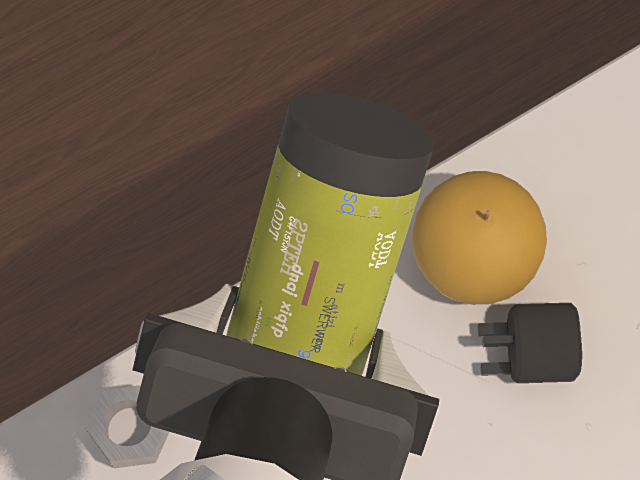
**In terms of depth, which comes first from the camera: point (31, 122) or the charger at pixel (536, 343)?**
The charger at pixel (536, 343)

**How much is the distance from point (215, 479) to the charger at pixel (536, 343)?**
47.9 cm

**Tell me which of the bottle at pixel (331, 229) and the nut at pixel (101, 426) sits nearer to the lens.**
The bottle

